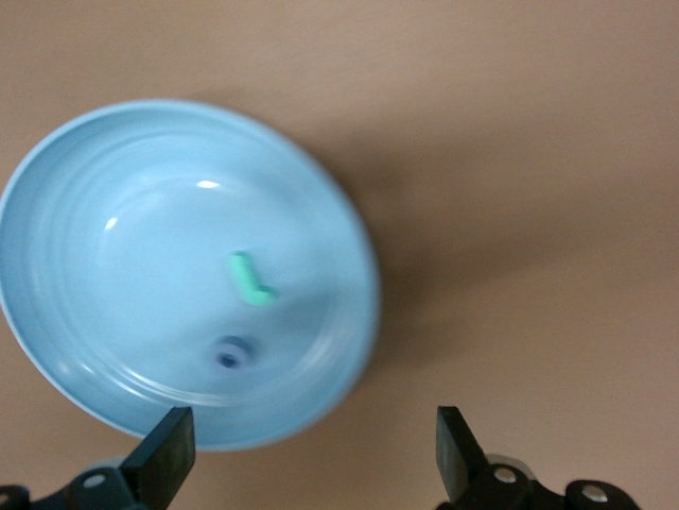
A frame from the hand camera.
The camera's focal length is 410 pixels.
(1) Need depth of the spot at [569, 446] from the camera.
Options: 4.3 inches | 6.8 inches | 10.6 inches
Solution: 10.6 inches
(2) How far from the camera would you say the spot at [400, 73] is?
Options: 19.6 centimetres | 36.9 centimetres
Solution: 19.6 centimetres
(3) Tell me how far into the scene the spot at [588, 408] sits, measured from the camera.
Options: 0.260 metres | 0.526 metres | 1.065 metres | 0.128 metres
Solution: 0.260 metres
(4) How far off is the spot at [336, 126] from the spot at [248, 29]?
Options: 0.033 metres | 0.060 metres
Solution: 0.060 metres
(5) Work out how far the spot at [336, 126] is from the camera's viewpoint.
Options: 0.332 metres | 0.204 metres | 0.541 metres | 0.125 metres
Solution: 0.204 metres
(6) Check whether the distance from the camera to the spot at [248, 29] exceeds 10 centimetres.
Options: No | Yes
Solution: Yes
